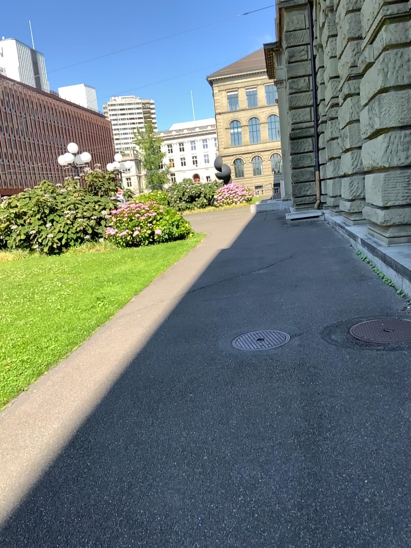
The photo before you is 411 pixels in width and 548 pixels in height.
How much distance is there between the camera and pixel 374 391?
3.08 metres

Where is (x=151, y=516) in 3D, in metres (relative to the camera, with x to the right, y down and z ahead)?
(-0.25, 1.18, 2.17)

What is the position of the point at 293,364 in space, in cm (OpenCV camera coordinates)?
(73, 79, 375)

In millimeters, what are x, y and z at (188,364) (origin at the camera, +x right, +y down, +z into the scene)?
(-143, 847, 4023)

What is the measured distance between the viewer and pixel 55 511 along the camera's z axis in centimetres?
228

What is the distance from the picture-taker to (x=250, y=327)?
15.9 ft

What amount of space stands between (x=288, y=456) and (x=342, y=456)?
281 mm

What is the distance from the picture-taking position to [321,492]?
2.16 meters

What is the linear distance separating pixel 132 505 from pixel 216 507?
16.7 inches

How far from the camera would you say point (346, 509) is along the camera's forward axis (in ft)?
6.64

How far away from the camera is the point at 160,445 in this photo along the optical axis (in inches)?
108

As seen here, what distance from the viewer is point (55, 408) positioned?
3.41 m

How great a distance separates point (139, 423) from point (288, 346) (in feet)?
5.50

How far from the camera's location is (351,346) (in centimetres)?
393

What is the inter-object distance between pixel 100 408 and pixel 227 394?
0.93m

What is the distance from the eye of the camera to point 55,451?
2822 millimetres
